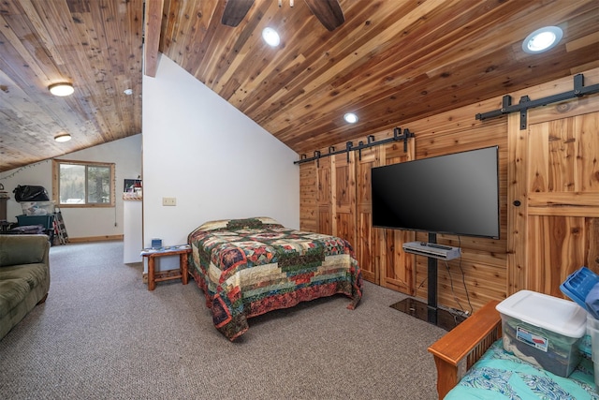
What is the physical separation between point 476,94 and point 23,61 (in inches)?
166

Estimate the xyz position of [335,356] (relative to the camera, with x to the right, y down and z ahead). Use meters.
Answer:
(0.26, 1.11, 1.84)

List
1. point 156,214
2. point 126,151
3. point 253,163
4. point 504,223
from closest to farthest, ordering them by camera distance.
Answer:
point 504,223
point 156,214
point 253,163
point 126,151

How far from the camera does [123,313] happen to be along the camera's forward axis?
2520 mm

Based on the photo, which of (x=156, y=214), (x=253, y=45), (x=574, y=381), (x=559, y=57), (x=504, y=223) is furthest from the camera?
(x=156, y=214)

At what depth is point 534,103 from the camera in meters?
1.98

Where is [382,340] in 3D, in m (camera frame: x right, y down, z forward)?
(0.66, 1.11, 2.04)

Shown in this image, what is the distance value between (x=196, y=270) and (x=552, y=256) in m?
3.49

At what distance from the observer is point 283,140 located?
4.61 m

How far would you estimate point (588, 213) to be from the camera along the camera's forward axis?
178 cm

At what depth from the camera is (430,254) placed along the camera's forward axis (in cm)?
227

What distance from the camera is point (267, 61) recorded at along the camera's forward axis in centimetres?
297

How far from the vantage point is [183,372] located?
65.6 inches

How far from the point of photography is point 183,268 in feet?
11.3

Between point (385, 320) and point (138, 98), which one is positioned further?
point (138, 98)

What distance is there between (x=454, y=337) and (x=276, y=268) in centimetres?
159

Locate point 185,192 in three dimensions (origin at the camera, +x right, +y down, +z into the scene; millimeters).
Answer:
(-1691, -111, 3832)

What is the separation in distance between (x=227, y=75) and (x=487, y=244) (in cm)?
364

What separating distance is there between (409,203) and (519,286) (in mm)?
1075

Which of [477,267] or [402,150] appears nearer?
[477,267]

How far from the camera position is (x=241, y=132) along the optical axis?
4.32 m

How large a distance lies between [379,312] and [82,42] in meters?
3.98

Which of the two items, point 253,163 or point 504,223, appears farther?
point 253,163
